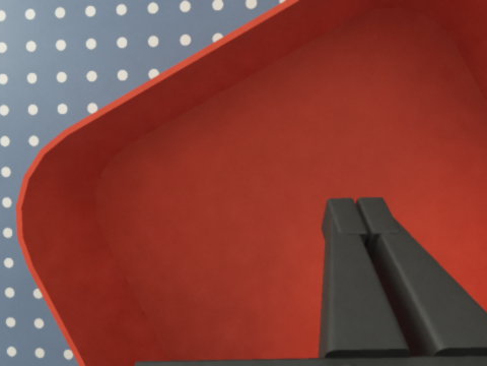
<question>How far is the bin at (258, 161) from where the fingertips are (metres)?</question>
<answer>about 0.082 meters</answer>
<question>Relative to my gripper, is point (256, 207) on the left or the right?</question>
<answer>left</answer>
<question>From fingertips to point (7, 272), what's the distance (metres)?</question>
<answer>about 0.193 meters</answer>
